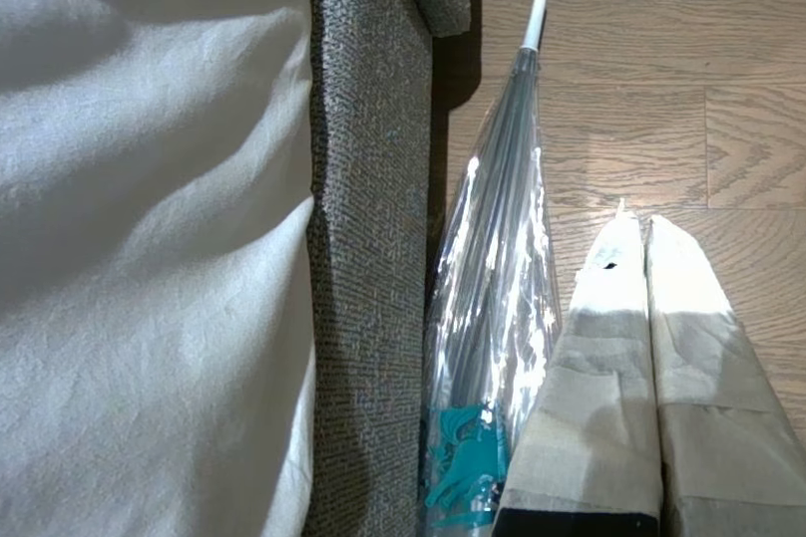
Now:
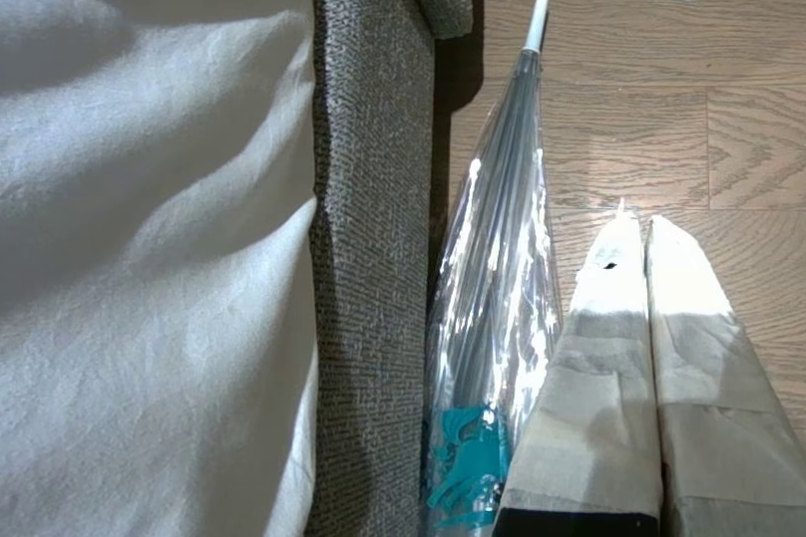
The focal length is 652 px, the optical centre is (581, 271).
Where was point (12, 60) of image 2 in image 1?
[4, 57]
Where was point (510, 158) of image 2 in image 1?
[508, 157]
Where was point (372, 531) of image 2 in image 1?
[370, 532]
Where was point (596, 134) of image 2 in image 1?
[594, 132]
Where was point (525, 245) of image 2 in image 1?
[523, 244]
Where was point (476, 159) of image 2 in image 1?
[474, 158]
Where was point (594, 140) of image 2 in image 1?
[592, 139]
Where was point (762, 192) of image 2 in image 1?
[761, 191]
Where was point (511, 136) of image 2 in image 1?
[509, 135]
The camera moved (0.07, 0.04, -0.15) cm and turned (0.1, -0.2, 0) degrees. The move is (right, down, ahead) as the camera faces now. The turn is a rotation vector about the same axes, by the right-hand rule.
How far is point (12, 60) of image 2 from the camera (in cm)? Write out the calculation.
Match in image 1: (4, 57)
Lens distortion: small
With the camera's turn undone = (4, 57) rotated by (-0.1, 0.2, 0) degrees = (8, 59)
Shift in x = 8 - 12 = -4 px, too small to triangulate
Depth ≈ 15.6 cm
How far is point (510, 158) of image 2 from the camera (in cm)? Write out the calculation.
Match in image 1: (508, 157)
Lens distortion: small
With the camera's turn undone = (508, 157) rotated by (-0.1, 0.2, 0) degrees = (510, 158)
Shift in x = 510 - 510 = 0 px, too small to triangulate
Depth ≈ 63.7 cm
